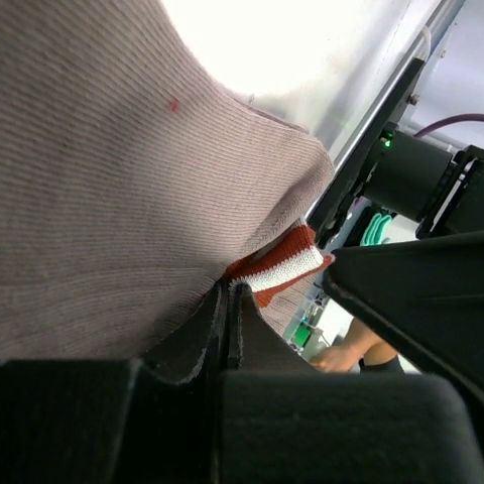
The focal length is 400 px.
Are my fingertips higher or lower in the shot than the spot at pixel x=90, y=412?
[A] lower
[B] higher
B
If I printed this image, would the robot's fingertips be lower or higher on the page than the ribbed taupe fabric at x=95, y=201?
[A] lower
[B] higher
A
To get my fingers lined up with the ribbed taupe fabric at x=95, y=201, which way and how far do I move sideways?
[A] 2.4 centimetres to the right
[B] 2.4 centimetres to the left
B
